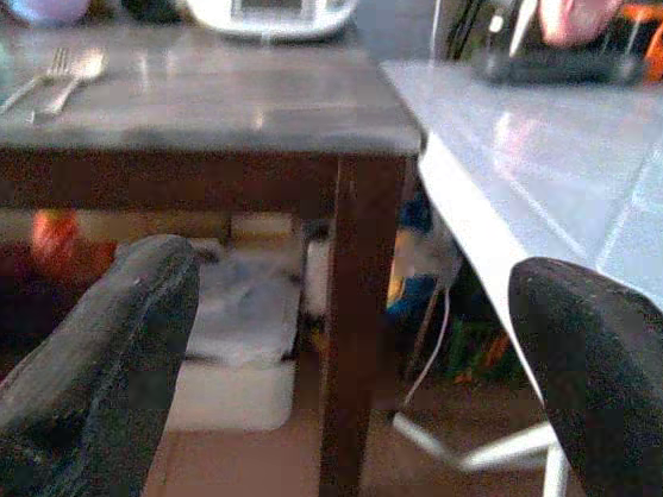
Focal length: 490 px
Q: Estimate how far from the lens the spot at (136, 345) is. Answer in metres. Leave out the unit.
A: 0.069
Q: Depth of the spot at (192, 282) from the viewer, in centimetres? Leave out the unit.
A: 9.6
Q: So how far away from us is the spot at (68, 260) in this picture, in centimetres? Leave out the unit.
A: 103.6
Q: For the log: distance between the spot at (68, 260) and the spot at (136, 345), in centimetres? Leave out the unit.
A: 110.9
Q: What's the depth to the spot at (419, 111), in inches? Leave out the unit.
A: 18.3
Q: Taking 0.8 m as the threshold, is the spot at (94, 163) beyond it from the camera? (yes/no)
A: No.
